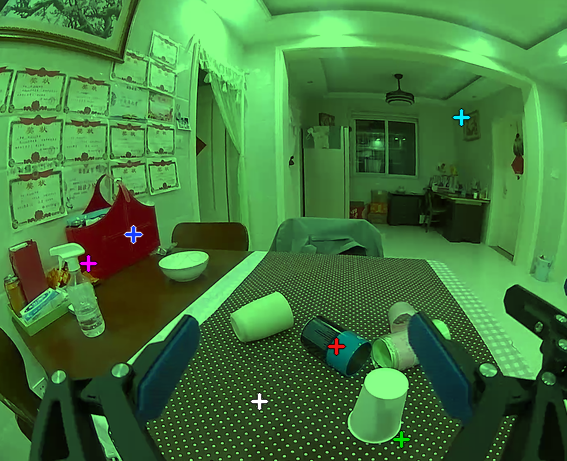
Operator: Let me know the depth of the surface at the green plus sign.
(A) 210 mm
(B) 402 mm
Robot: A
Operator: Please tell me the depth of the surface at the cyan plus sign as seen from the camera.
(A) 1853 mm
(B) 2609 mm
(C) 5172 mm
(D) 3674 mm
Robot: D
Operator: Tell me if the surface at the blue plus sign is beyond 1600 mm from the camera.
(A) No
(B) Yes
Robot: A
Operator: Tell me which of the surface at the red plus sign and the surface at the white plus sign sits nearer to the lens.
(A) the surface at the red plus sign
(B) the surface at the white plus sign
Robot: B
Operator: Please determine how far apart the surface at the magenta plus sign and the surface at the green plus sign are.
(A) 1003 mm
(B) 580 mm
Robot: A
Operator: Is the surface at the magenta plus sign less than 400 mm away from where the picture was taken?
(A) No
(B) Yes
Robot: A
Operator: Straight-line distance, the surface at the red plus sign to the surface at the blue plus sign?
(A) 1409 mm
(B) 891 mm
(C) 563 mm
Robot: B
